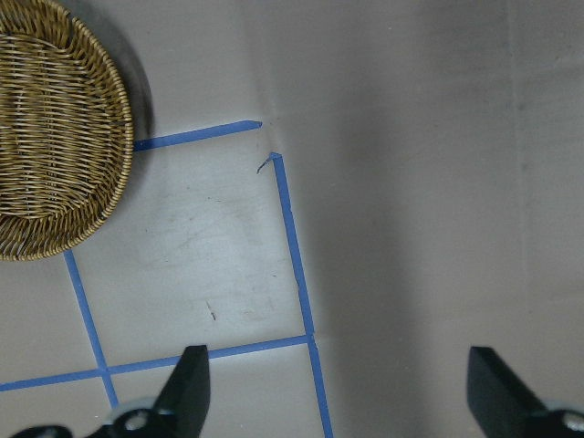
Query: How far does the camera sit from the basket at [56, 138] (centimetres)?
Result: about 42.0 cm
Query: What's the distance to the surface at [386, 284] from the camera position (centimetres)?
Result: about 45.8 cm
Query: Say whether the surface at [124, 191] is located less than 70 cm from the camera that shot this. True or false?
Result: true
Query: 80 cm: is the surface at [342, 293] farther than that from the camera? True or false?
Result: false
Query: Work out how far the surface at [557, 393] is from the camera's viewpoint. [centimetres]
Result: about 48.8 cm
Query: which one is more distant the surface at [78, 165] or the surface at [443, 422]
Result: the surface at [443, 422]
